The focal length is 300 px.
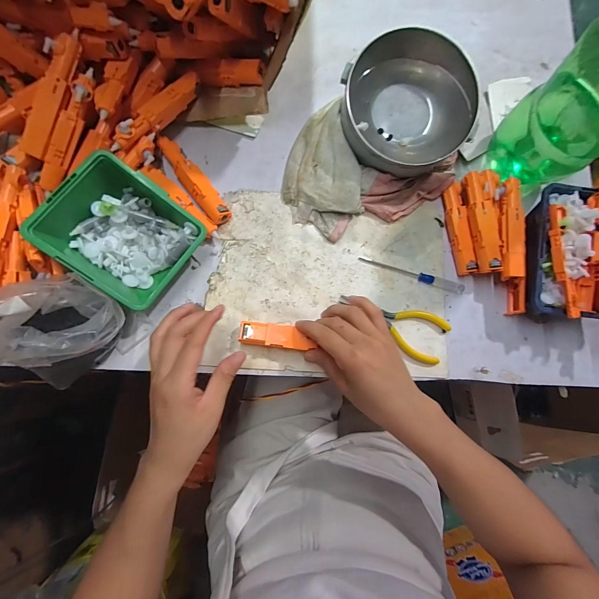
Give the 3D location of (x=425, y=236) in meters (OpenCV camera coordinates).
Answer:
(0.156, -0.078, 0.376)

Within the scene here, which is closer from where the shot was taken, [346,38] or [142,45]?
[142,45]

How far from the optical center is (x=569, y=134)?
14.24 inches

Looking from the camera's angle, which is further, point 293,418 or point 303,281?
point 293,418

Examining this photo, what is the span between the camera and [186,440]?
0.820ft

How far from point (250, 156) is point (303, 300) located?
19.2 centimetres

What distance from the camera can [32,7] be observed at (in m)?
0.290

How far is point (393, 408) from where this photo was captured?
0.266 metres

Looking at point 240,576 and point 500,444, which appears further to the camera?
point 500,444

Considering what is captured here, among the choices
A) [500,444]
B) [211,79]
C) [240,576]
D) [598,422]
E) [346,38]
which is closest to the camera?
[240,576]

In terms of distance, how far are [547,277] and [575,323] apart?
0.311ft

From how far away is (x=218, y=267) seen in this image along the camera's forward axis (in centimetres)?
34.6

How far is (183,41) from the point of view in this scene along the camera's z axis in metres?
0.321

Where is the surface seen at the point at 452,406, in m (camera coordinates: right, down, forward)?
(0.456, 0.317, 0.907)

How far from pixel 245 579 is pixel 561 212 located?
1.654 ft

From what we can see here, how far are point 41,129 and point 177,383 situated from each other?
29.7 cm

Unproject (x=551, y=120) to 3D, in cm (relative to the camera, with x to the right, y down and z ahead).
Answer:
(30.6, -21.7, 36.8)

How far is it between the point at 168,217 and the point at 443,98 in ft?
1.090

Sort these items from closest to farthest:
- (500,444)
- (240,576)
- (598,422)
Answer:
(240,576) → (500,444) → (598,422)

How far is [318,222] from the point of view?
364 millimetres

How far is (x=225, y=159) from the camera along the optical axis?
37.4cm

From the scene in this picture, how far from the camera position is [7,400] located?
602 millimetres
